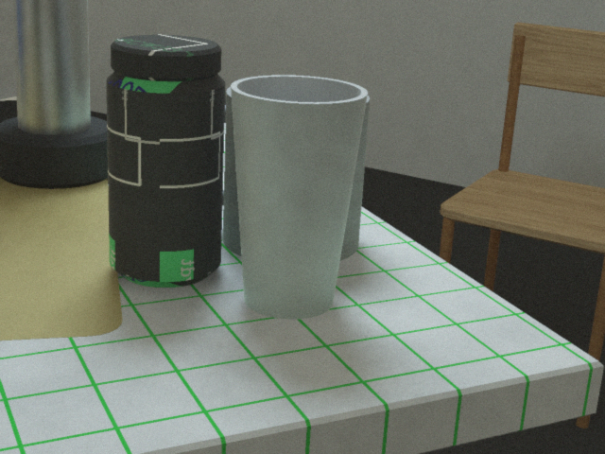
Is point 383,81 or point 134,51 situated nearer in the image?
point 134,51

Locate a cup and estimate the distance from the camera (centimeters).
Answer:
(294,187), 46.1 centimeters

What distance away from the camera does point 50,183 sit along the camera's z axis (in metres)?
0.665

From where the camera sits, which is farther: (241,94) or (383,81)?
(383,81)

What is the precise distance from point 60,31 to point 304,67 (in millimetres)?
3632

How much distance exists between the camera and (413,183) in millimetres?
4020

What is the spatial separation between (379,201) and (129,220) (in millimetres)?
3275

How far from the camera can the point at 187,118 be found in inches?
19.12

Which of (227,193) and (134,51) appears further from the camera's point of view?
(227,193)

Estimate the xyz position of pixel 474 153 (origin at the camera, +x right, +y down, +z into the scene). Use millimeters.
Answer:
(705, -301, 3943)

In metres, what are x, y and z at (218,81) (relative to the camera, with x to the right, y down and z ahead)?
(-0.044, -0.076, 0.501)

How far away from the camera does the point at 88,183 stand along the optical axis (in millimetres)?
678

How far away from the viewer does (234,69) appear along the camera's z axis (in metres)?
4.421

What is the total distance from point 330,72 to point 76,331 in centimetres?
378.7

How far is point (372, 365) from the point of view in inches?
17.65

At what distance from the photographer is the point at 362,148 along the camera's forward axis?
0.562 meters

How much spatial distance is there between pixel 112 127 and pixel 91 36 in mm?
4498

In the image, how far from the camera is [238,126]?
0.466 metres
